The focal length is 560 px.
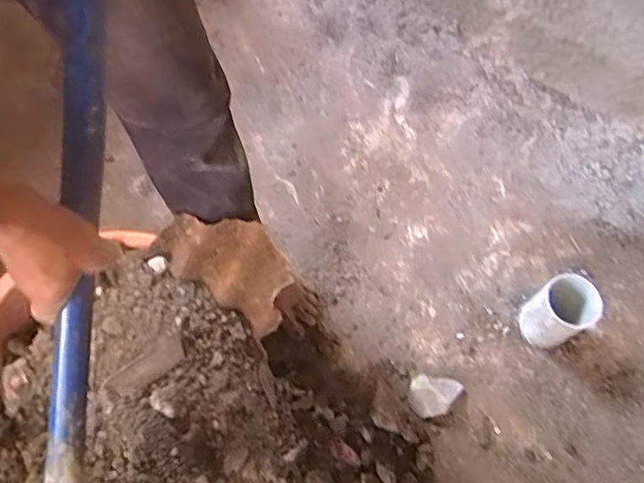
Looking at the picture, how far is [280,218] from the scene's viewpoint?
1087 millimetres

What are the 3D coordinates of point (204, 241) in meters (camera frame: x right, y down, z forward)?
(-0.180, 0.001, 0.856)

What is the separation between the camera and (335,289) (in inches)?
40.77

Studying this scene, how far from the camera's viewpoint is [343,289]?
3.400 feet

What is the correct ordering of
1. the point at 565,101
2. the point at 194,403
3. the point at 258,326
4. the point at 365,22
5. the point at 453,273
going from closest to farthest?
the point at 194,403 → the point at 258,326 → the point at 453,273 → the point at 565,101 → the point at 365,22

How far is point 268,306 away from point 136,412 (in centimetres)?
24.2

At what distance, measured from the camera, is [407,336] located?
3.256ft

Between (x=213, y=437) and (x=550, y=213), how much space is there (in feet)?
2.378

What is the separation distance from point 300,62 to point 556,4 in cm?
52.9

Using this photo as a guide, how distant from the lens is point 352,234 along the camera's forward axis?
1.084 meters

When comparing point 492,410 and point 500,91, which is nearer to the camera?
point 492,410

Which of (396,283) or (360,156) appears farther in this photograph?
(360,156)

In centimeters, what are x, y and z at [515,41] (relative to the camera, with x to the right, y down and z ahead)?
(38.7, -39.9, 112.3)

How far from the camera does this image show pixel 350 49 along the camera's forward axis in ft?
4.161

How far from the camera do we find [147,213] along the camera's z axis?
43.57 inches

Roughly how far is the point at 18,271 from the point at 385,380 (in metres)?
0.647

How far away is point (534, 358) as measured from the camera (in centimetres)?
94.3

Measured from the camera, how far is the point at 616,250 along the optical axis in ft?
3.312

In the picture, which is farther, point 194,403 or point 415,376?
point 415,376

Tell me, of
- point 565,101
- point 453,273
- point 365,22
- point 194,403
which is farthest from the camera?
point 365,22

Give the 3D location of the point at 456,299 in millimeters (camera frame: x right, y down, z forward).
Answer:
(242, 104, 1008)

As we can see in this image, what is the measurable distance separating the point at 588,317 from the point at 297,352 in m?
0.468

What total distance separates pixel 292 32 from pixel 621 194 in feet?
2.573
